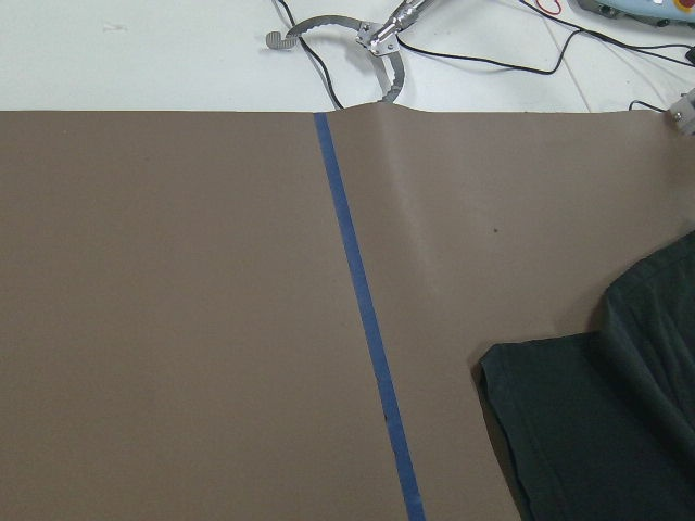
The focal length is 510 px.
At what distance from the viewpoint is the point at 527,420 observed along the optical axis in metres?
0.33

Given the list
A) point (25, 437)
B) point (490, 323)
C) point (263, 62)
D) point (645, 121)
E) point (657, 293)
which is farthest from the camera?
point (263, 62)

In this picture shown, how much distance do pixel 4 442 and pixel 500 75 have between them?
2.060 feet

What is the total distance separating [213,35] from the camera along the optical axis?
544mm

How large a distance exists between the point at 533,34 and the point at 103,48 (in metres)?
0.55

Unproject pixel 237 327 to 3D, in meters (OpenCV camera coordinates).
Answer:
(-0.068, 0.039, 0.310)

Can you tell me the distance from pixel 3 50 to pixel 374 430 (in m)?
0.48

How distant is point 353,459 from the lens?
294 millimetres

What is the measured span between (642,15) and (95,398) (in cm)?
87.3

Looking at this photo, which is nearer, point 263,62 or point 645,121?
point 645,121

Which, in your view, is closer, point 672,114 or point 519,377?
point 519,377

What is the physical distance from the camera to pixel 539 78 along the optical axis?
659 mm

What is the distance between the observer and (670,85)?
2.399 ft

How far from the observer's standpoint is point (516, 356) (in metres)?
0.35

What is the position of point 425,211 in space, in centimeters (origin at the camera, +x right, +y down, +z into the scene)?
(5.8, -4.0, 38.3)

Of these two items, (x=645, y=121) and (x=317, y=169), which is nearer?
(x=317, y=169)

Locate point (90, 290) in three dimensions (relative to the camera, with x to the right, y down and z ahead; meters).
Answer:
(-0.151, 0.016, 0.297)

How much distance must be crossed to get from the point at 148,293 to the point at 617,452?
32.2cm

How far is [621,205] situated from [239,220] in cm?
32.9

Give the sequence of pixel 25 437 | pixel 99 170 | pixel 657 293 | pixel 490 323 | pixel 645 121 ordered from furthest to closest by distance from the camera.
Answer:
pixel 645 121
pixel 657 293
pixel 490 323
pixel 99 170
pixel 25 437

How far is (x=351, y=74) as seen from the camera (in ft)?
1.88

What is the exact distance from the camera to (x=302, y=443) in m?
0.29

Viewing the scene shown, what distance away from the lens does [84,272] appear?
0.30m
